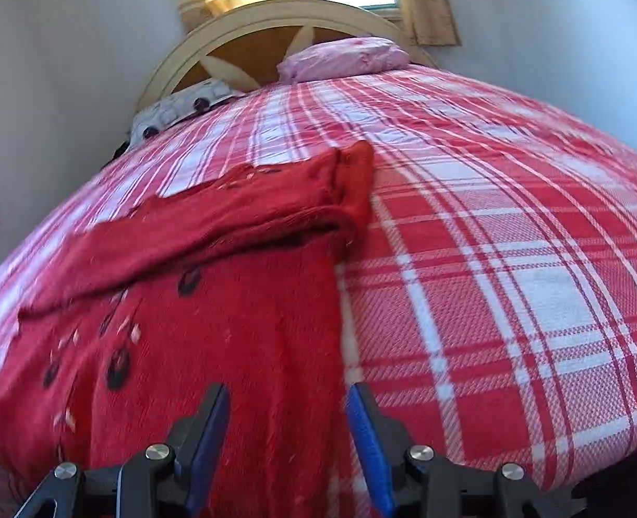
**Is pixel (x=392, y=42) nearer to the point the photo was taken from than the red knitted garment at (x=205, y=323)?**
No.

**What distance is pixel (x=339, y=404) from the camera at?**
It's roughly 0.131 m from the lens.

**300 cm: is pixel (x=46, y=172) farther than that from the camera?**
No.

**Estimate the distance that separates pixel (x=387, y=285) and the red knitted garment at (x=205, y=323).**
About 0.107 m, straight-line.

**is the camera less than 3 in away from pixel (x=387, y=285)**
No.

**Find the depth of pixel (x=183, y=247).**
It's about 0.228 m away.

